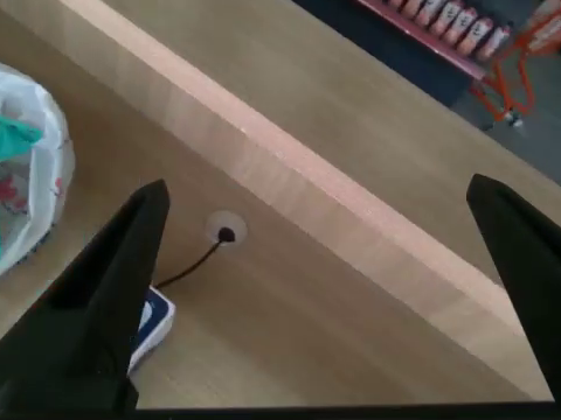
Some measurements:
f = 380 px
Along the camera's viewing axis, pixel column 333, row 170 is 27.7 cm out.
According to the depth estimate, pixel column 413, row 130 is 35.3 cm from the camera.
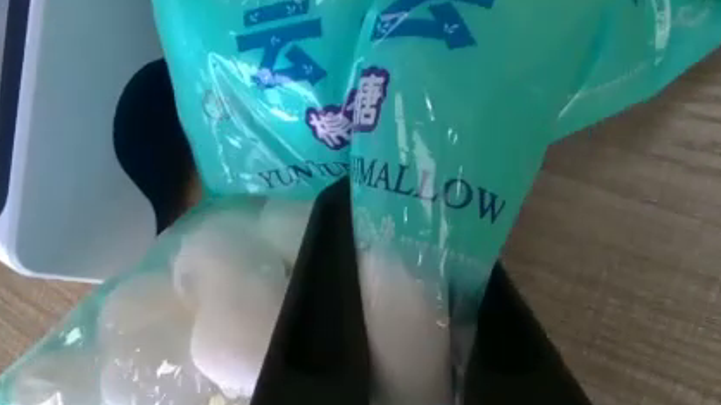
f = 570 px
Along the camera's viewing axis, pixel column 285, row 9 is 10.3 cm out.
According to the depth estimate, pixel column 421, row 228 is 8.6 cm from the camera.
